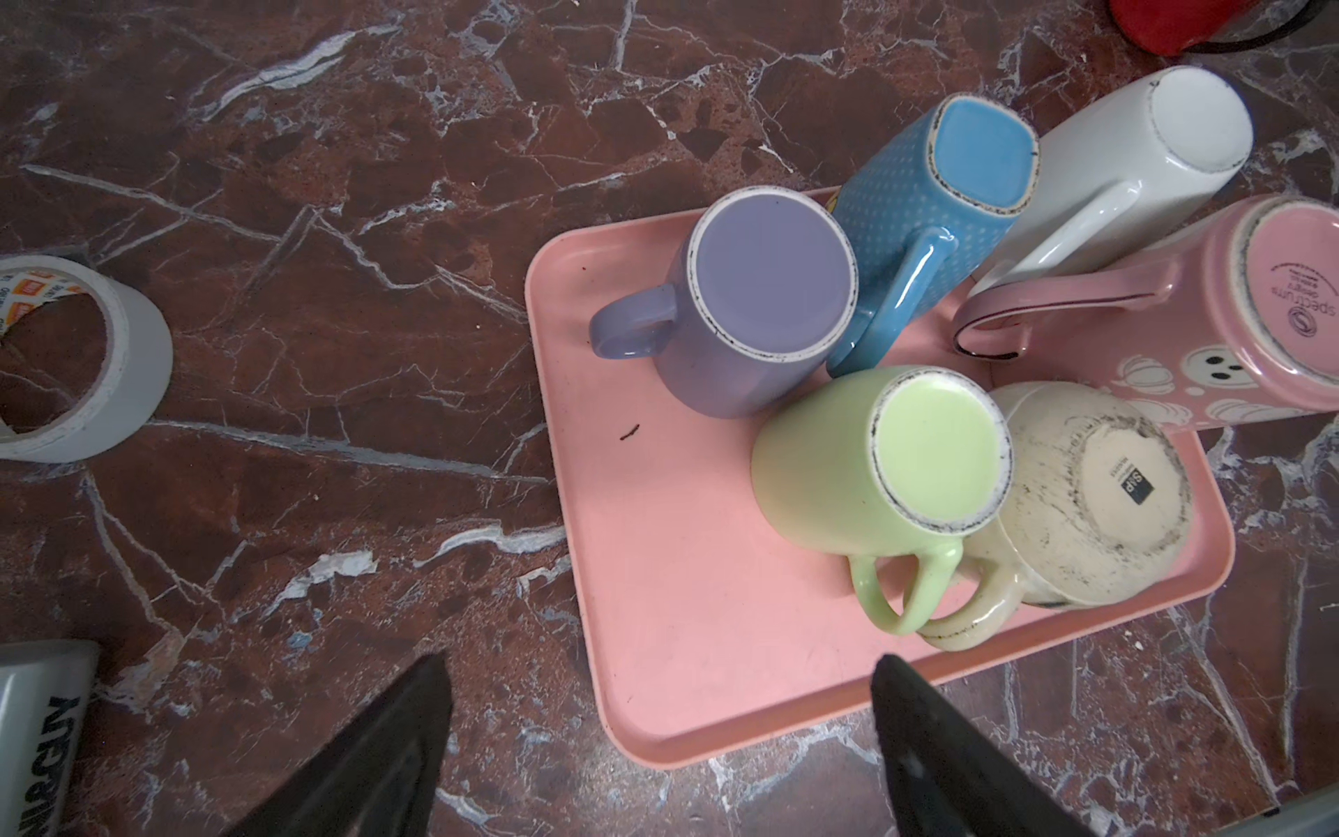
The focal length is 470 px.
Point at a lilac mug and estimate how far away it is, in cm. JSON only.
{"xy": [741, 323], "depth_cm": 19.0}
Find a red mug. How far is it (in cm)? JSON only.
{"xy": [1169, 27], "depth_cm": 33.6}
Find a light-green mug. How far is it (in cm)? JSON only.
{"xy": [886, 457], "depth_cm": 16.9}
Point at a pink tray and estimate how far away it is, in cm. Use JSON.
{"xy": [736, 646], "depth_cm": 25.0}
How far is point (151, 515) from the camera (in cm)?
23.6
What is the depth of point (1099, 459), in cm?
19.3
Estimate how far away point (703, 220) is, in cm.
19.5
